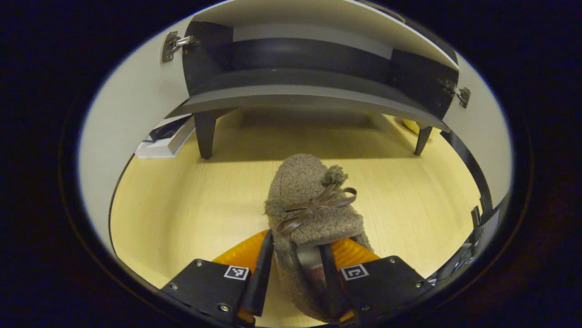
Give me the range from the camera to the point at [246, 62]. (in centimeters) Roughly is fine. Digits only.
29
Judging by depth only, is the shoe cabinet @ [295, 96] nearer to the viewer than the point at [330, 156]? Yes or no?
Yes
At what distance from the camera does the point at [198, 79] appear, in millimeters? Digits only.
152
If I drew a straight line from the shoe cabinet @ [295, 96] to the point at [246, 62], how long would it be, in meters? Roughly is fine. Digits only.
0.31
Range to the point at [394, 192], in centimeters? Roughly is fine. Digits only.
20
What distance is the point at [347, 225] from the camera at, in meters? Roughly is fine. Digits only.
0.09
